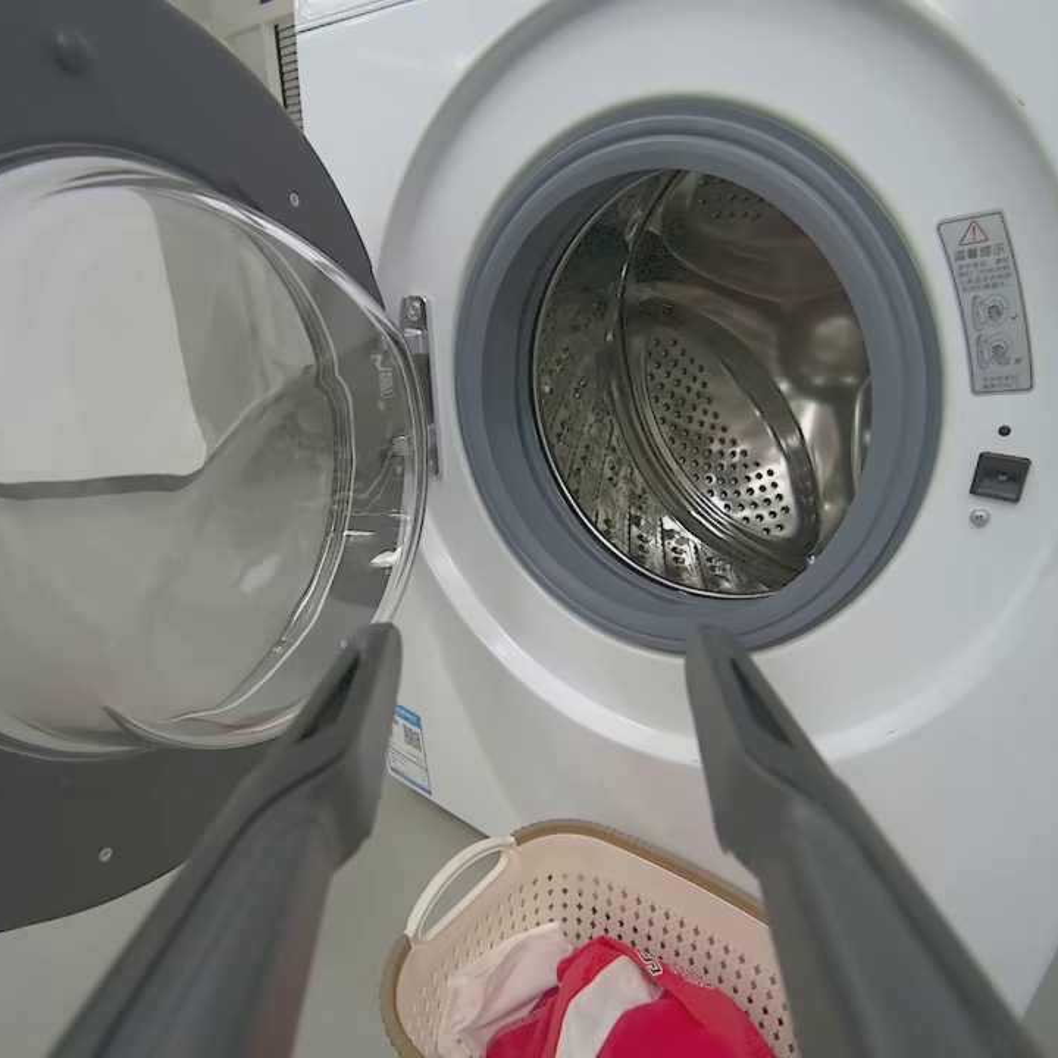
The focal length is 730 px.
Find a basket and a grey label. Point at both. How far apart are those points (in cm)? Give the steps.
Basket: at (576, 876), depth ≈ 56.3 cm
Grey label: at (974, 240), depth ≈ 31.9 cm
Offset in the image plane ≈ 43.3 cm
Depth offset = 56.3 − 31.9 = 24.4 cm
Total distance = √(offset in the image plane² + depth offset²) = √(43.3² + 24.4²) = 49.7 cm
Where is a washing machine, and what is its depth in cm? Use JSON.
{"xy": [773, 321], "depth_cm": 72.2}
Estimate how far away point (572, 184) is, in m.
0.433
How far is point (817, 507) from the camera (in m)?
0.740
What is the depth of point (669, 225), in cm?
71.4
